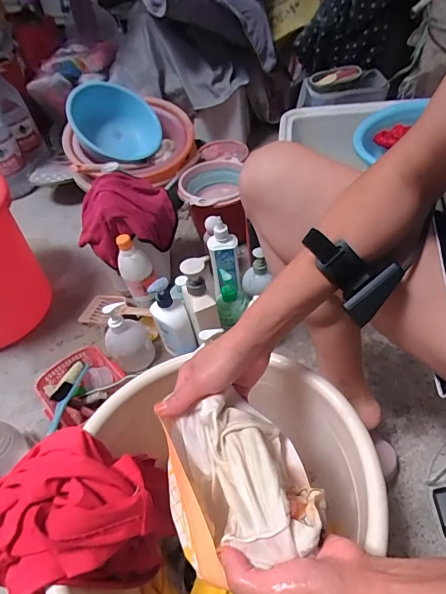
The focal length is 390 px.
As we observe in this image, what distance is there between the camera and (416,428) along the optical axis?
0.682m

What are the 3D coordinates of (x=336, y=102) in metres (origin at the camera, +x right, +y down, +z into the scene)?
(0.325, -0.546, 1.098)

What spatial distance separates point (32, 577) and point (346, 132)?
1.089 m

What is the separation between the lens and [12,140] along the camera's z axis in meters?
1.359

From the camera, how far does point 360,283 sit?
377 millimetres

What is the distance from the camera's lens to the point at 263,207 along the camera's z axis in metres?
0.435

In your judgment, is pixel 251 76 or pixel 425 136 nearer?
pixel 425 136

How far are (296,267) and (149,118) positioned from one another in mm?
1074

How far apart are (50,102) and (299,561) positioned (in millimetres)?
1738

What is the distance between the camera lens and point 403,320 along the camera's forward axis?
1.365 feet

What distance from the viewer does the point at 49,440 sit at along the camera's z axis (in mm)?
451

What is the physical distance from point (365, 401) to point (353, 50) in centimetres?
110.3

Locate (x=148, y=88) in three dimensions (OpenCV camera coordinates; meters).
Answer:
(-0.238, -0.689, 1.361)

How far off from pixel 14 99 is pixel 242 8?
0.810 meters

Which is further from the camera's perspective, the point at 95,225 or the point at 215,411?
the point at 95,225

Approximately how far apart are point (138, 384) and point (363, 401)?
0.333 m

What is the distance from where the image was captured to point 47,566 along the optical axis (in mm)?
360

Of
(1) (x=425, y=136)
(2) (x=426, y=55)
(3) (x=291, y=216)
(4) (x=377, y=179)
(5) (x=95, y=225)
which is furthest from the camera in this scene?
(2) (x=426, y=55)

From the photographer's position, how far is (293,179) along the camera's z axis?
1.361ft

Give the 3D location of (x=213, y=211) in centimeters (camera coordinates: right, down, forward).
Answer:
(-1.6, -20.5, 96.5)

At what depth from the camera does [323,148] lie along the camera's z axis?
1.052m

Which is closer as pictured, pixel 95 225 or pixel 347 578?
pixel 347 578

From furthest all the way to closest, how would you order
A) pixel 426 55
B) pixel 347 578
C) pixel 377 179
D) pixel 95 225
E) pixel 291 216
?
pixel 426 55
pixel 95 225
pixel 291 216
pixel 377 179
pixel 347 578
